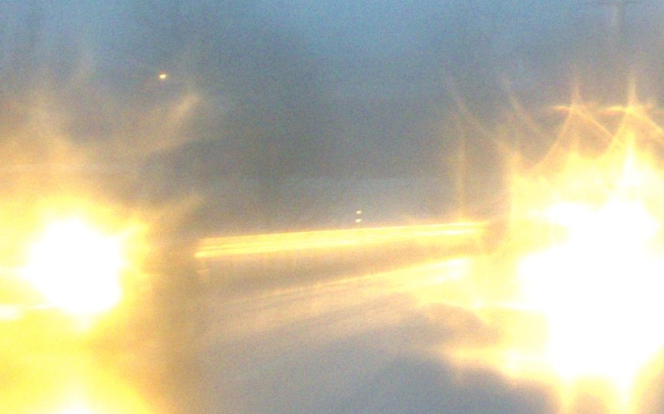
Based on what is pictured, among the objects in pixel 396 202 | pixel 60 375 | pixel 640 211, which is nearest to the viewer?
pixel 60 375

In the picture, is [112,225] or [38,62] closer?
[112,225]

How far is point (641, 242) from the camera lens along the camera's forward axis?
2513 inches

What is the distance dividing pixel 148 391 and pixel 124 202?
7.38 feet

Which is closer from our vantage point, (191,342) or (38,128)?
(191,342)

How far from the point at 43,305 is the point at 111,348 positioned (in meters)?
0.61

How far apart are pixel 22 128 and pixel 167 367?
31.5 m

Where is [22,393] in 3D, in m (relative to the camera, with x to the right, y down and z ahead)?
(-2.32, 1.39, 19.47)

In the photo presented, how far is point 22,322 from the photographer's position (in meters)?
19.5

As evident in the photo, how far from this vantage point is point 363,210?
4968cm

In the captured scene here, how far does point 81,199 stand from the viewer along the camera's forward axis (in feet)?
64.2

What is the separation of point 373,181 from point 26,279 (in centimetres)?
3029

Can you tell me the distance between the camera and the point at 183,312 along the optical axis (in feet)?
67.0

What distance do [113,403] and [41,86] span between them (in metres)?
30.1

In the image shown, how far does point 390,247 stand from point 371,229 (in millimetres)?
522

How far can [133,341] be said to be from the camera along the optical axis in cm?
1961

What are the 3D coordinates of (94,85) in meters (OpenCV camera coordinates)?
(-4.59, -2.34, 50.25)

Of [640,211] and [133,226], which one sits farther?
[640,211]

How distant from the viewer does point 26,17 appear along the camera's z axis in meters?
49.5

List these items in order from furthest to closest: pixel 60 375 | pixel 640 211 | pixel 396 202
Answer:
pixel 640 211 → pixel 396 202 → pixel 60 375

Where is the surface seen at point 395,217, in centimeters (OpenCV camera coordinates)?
(122, 21, 4975)

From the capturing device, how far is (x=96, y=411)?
19.6 meters

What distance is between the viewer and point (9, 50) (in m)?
49.1
